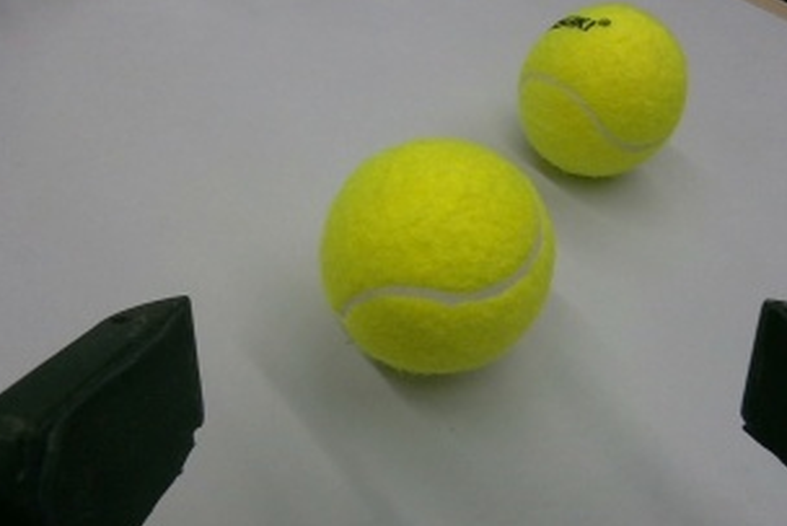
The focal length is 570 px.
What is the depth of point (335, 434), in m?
0.161
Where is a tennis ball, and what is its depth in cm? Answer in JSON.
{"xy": [438, 239], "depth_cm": 13.2}
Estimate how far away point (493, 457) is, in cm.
16.3
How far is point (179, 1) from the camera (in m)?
0.289
